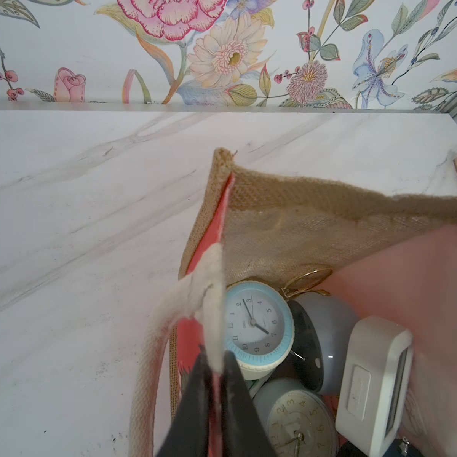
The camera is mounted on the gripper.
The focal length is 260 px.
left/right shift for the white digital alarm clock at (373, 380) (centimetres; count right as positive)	10.4
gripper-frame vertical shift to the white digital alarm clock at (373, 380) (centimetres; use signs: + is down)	7.7
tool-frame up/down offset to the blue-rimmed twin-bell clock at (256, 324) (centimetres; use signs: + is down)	10.8
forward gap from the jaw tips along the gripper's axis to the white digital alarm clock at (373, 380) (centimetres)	4.6
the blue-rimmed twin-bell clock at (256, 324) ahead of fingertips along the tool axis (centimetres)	11.9
